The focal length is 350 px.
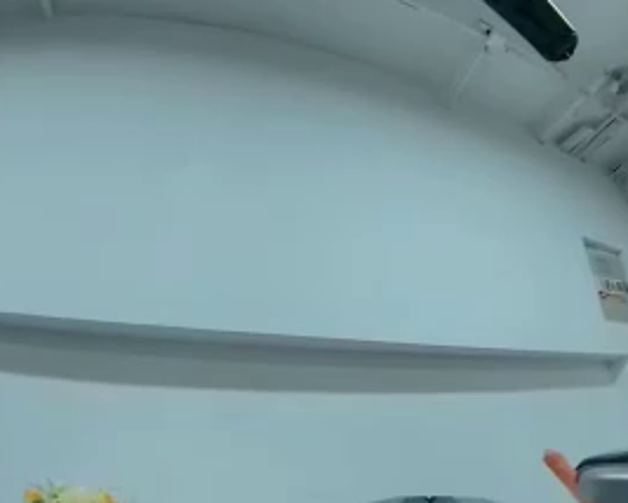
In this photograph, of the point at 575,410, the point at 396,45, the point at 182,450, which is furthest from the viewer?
the point at 396,45

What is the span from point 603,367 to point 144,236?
2.222 meters

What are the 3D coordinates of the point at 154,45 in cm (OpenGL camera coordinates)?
(-80.3, 99.4, -168.1)

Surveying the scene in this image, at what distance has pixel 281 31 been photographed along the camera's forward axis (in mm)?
1862

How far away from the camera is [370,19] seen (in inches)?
68.56

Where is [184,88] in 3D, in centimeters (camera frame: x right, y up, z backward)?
(-57.9, 71.2, -156.8)

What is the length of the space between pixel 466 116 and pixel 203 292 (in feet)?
5.670

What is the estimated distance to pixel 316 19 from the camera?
5.857 ft

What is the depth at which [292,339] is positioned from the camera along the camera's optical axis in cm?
115.0

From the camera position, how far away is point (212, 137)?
1.460 meters

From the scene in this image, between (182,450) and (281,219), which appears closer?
(182,450)

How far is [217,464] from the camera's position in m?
1.018

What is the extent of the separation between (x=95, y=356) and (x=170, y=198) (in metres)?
0.579

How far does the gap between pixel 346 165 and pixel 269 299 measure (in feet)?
2.246

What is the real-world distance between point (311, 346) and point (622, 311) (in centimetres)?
177.0

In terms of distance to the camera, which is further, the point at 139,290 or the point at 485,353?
the point at 485,353

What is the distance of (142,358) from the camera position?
1.150 m

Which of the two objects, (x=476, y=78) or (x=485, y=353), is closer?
(x=485, y=353)

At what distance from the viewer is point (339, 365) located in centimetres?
123.7

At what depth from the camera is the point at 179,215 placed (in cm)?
126.5

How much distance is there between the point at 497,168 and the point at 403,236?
2.747ft

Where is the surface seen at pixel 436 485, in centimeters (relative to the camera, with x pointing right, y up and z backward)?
(40.7, -85.2, -105.3)

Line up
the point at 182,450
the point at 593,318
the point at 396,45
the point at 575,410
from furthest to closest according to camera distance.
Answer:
the point at 396,45, the point at 593,318, the point at 575,410, the point at 182,450
